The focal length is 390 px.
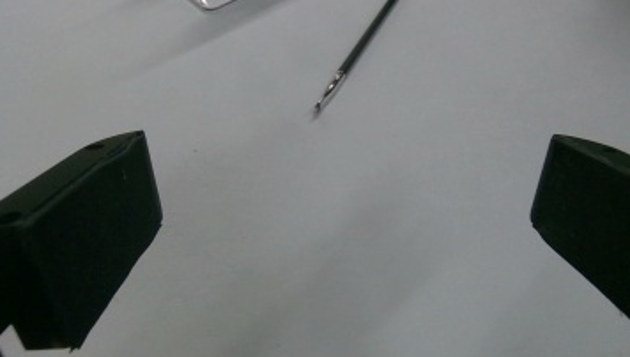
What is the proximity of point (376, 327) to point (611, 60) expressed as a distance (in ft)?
0.807

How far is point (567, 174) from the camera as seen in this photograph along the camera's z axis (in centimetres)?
8.1

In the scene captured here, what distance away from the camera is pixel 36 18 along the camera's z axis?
0.251m

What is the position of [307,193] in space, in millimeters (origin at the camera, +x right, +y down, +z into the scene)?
(-4, 7, 187)

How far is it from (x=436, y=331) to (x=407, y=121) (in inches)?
4.47

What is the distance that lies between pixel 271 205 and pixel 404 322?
7.8 cm

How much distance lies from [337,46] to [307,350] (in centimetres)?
18.3

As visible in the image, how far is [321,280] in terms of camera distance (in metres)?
0.164

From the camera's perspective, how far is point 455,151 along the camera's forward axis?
0.676 ft

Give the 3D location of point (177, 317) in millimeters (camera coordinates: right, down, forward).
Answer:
(-54, 55, 153)

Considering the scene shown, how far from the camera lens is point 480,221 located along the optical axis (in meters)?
0.183

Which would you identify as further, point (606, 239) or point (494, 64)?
point (494, 64)

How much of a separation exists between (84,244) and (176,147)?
0.454 feet

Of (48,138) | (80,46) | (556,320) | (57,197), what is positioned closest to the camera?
(57,197)

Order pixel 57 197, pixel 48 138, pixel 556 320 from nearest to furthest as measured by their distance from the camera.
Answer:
pixel 57 197, pixel 556 320, pixel 48 138

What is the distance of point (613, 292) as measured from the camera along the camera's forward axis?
0.072m

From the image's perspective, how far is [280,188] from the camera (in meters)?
0.189

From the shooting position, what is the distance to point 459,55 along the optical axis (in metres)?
0.250

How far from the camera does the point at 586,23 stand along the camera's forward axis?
0.276 meters

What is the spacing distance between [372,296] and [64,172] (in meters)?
0.125

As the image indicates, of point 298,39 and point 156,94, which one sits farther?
point 298,39

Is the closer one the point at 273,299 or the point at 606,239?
the point at 606,239

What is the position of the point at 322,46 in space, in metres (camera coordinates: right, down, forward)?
(0.005, -0.085, 0.248)
